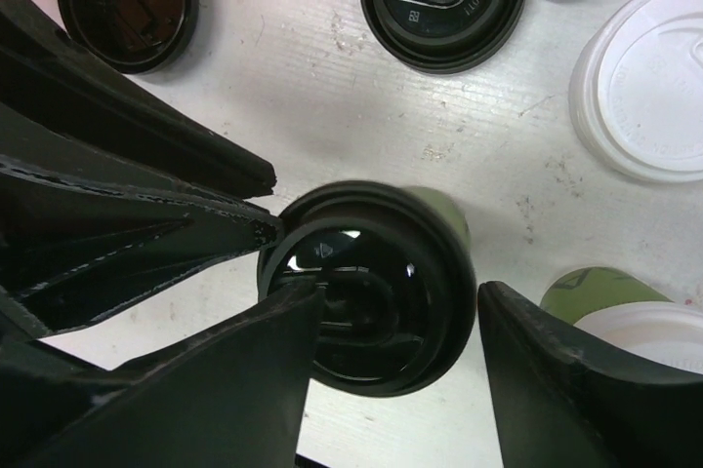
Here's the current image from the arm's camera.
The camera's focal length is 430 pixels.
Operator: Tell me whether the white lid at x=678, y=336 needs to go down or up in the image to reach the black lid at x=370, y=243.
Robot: up
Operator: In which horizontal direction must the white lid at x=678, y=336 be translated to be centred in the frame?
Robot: left
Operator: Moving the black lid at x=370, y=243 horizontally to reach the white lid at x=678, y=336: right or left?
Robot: right
